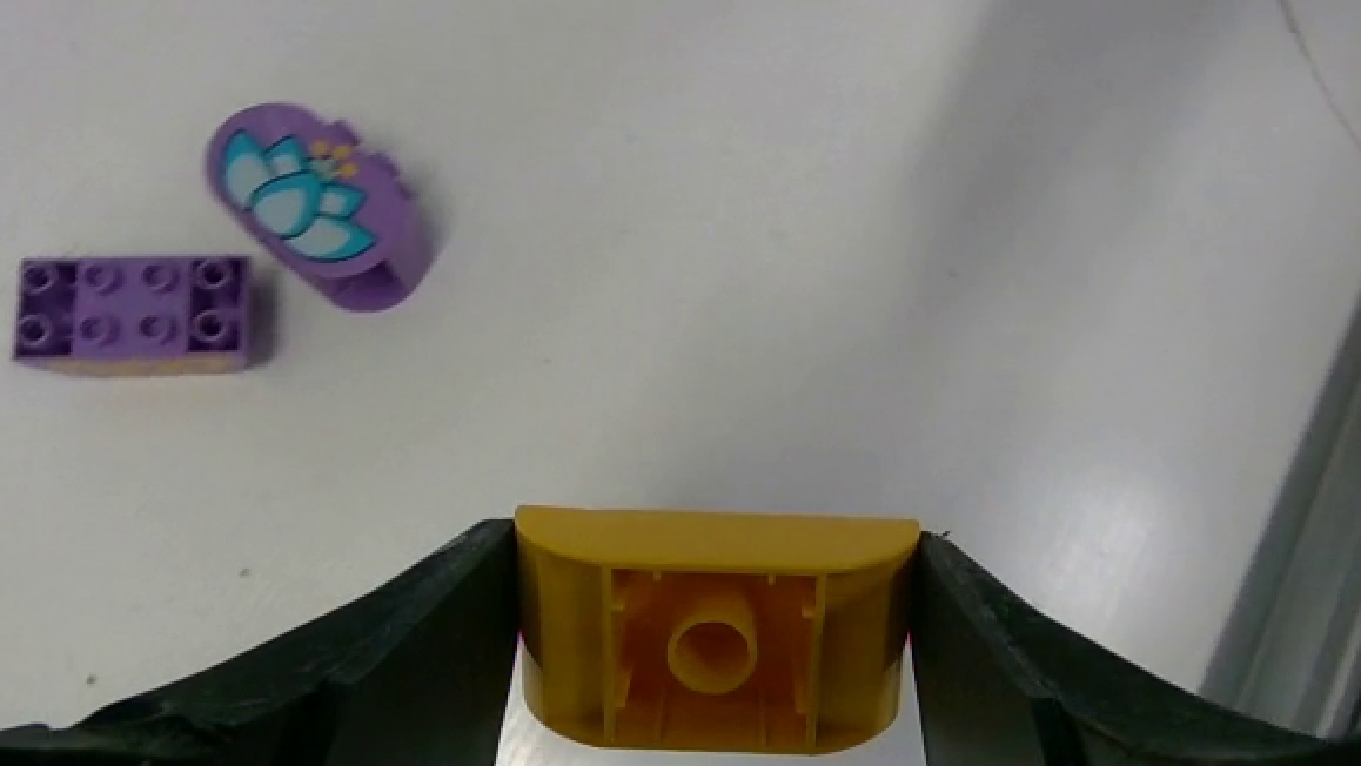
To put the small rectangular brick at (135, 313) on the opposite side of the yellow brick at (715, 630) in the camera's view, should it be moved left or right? right
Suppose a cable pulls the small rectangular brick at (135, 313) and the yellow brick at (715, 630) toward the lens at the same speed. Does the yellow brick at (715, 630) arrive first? yes
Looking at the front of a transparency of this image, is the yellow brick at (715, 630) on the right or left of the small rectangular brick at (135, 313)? right
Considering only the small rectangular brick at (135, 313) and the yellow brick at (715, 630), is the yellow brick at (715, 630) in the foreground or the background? the foreground
